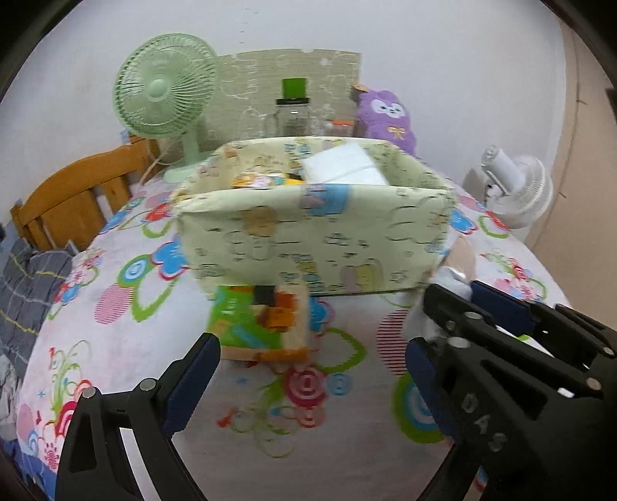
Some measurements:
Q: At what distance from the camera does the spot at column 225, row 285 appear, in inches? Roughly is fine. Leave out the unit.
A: 7
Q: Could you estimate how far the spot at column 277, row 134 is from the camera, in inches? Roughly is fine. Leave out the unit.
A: 17
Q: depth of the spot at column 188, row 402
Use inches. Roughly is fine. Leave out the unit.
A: 3
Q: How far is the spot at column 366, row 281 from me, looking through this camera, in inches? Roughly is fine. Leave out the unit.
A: 7
